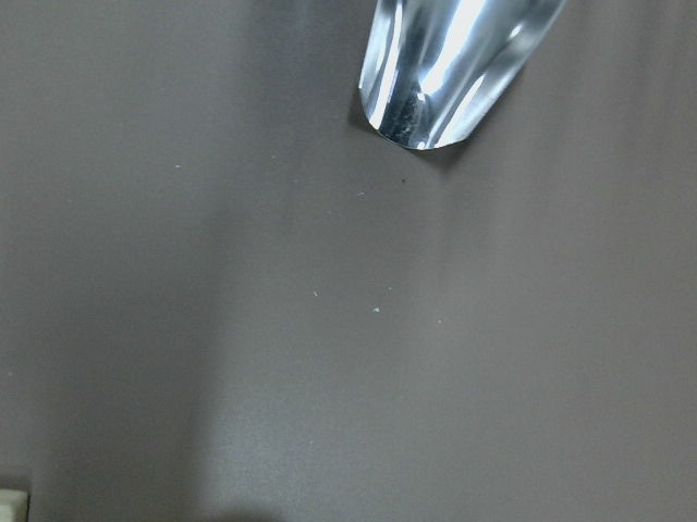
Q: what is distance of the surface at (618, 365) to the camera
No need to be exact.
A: 32 centimeters.
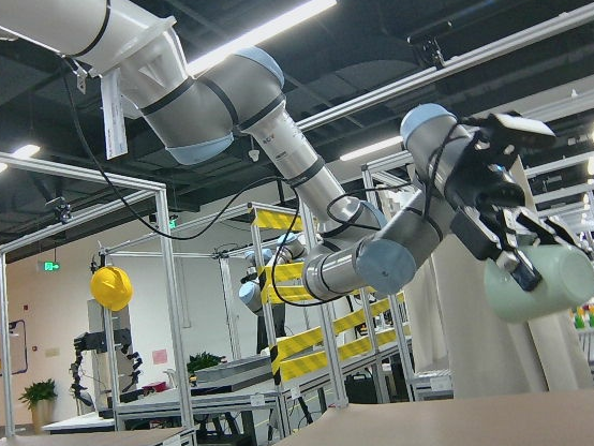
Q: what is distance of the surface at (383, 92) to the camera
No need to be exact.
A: 149 centimeters.
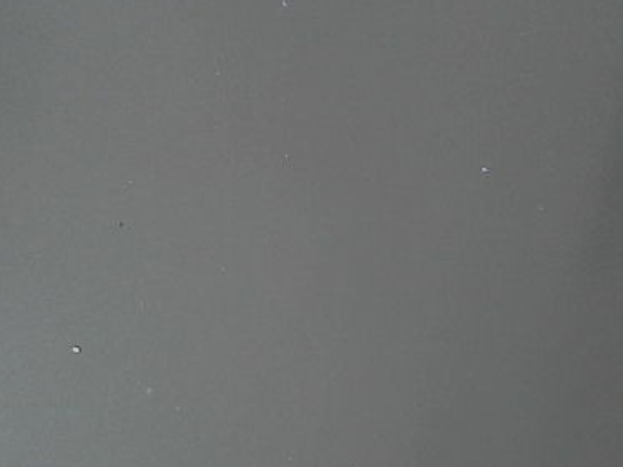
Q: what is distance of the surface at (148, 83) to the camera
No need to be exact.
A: 34 centimeters.
